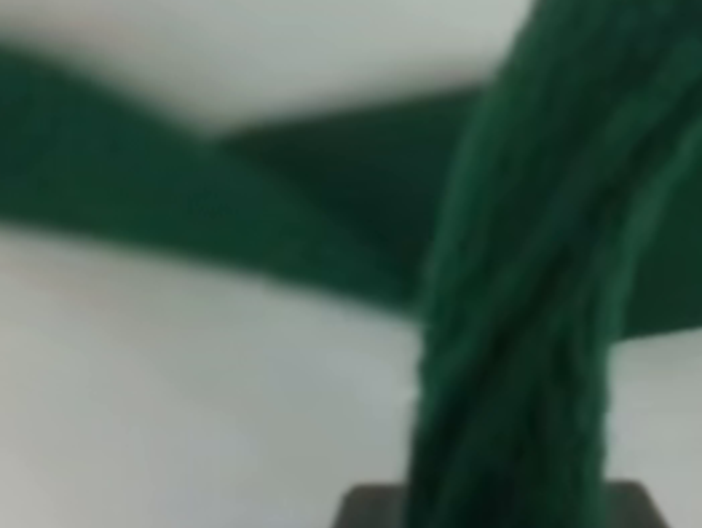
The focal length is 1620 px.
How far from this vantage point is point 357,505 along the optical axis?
118mm

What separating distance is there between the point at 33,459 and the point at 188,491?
25 mm

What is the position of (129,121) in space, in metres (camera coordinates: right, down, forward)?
(-0.033, -0.021, 0.243)

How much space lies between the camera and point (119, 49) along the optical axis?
0.242 meters

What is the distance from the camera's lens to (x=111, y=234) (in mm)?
248

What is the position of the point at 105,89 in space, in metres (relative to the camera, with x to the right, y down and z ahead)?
(-0.036, -0.026, 0.243)

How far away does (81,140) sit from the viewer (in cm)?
24.4

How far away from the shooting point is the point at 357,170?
0.242 metres

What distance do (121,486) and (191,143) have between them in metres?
0.057

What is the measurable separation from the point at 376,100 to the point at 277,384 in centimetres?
4.8

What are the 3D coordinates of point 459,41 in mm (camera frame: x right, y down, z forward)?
(16, -33, 237)

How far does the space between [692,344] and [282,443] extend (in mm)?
66

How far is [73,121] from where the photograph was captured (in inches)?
9.60

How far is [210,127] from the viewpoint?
243 millimetres

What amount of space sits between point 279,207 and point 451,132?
2.8 cm

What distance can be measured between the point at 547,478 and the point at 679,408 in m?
0.144

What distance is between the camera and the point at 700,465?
0.243 m

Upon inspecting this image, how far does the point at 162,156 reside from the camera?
0.801 feet
